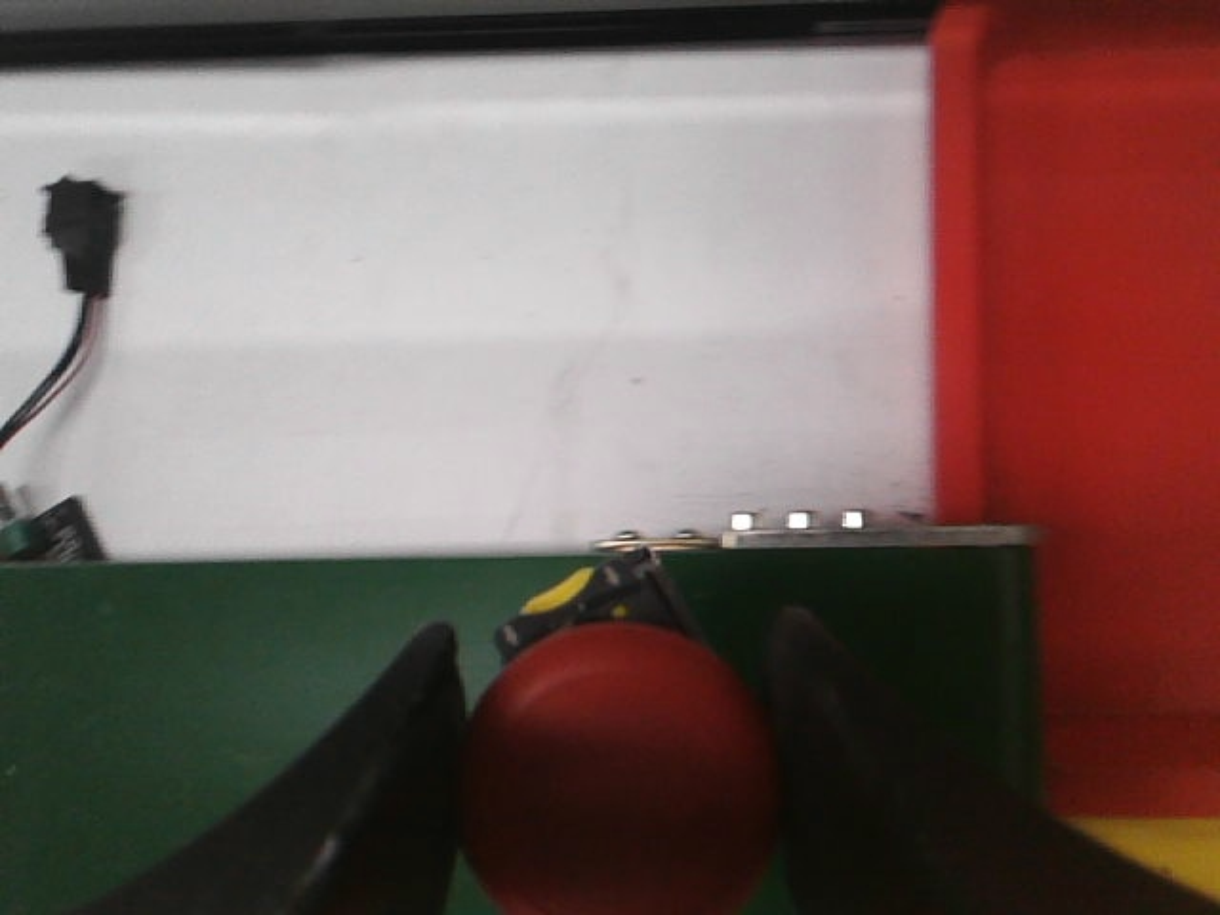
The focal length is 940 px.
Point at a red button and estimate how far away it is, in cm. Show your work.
Position in the image: (620, 782)
Edge pixels: (466, 768), (772, 768)
Size in the image = 772 - 466 = 306 px
True size ≈ 3.3 cm
Distance = focal length × true size / size in the image = 940 × 3.3 / 306 = 10.1 cm
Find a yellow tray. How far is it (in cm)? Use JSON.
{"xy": [1186, 849], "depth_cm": 25.3}
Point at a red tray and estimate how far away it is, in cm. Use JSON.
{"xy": [1087, 286], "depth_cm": 30.4}
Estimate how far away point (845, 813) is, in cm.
8.2
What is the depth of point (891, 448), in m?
0.302
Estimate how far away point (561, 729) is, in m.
0.099
